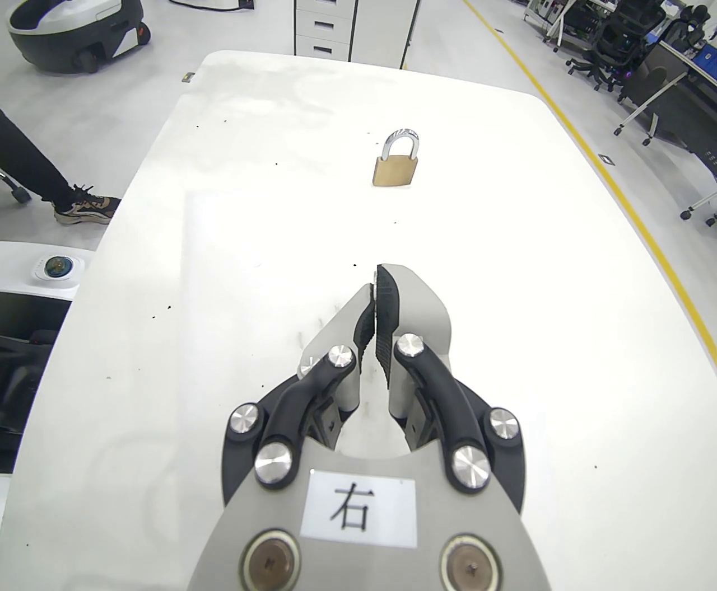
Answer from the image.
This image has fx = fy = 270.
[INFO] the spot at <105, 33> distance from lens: 1289 mm.
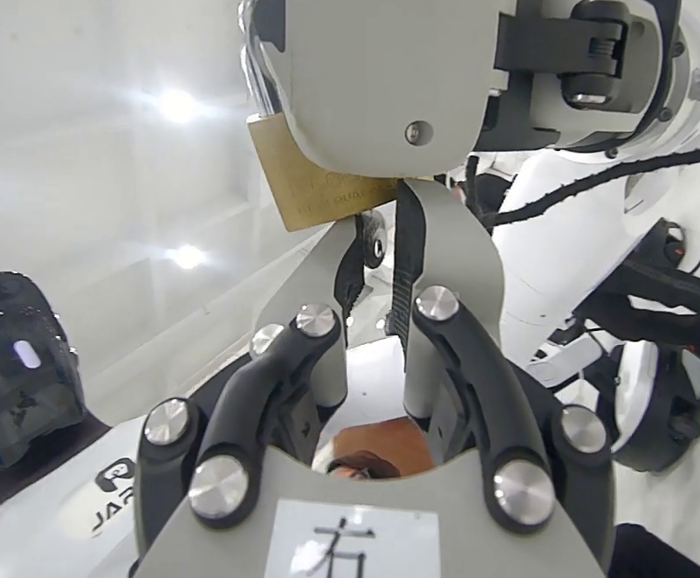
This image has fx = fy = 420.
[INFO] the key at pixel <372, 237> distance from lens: 123 mm.
